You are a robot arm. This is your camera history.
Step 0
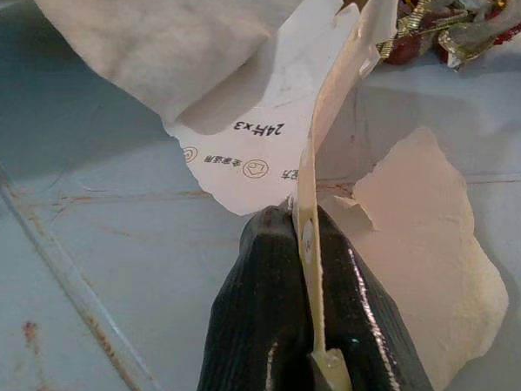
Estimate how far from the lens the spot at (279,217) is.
It's roughly 8.0 centimetres from the lens.
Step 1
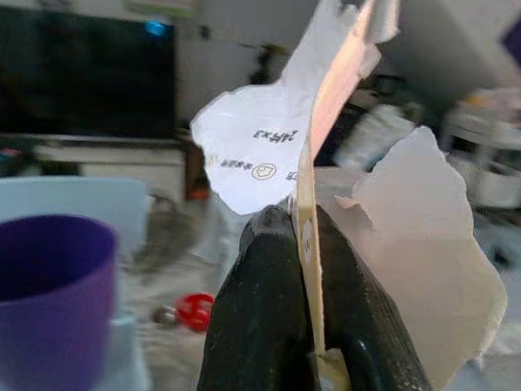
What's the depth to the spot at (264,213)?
About 8.4 centimetres.
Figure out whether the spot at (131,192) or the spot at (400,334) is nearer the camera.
Closer: the spot at (400,334)
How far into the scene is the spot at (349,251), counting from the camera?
Roughly 6.8 centimetres.
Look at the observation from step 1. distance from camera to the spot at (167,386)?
It's about 85.3 centimetres away.
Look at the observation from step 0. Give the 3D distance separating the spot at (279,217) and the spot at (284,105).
About 6.5 centimetres, straight-line.
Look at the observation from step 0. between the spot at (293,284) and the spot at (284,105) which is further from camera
The spot at (284,105) lies farther out.
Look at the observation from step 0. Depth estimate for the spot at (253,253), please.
Looks like 6.6 centimetres.
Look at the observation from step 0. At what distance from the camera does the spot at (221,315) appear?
Its depth is about 6.0 centimetres.
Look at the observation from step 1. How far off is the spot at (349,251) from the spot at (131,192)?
About 89.5 centimetres.
